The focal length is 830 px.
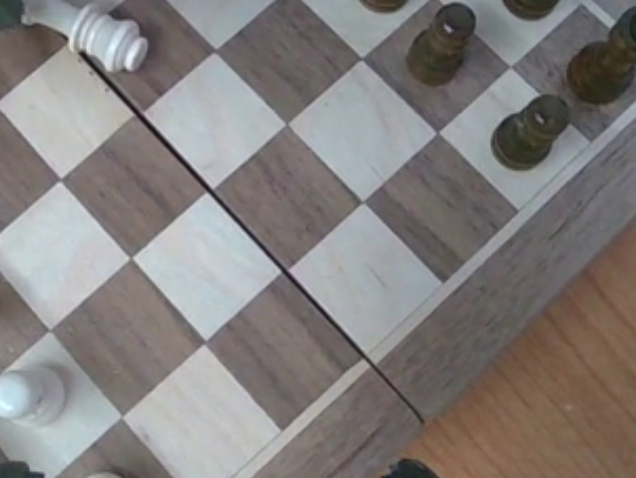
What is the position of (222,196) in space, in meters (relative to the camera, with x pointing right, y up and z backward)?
(-0.027, 0.012, -0.229)

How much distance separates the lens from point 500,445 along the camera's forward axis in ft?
0.815

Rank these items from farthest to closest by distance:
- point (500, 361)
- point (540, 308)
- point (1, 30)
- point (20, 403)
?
1. point (500, 361)
2. point (540, 308)
3. point (1, 30)
4. point (20, 403)

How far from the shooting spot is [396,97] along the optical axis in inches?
9.44

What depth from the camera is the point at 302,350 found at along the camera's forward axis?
223 millimetres

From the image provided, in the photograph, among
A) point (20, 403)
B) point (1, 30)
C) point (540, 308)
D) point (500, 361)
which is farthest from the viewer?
point (500, 361)

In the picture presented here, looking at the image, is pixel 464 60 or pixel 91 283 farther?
pixel 464 60

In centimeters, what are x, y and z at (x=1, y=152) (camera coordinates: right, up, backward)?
(-9.0, 2.5, -22.5)

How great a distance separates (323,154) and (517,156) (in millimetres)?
52

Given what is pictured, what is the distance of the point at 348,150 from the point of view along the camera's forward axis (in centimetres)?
23.5

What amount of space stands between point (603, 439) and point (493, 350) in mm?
51

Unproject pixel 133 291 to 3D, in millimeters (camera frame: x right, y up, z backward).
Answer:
(-50, -14, -221)

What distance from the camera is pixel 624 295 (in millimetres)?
261

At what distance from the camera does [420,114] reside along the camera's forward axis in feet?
0.785

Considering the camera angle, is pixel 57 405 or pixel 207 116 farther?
pixel 207 116

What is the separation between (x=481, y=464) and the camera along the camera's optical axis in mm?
247

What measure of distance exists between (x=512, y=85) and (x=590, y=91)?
0.021 metres

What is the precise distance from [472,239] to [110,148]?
103mm

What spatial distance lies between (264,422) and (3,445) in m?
0.069

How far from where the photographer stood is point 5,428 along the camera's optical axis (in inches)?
8.32

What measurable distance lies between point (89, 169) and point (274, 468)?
0.096 metres

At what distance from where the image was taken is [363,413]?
0.221 m

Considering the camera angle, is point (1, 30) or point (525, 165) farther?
point (525, 165)
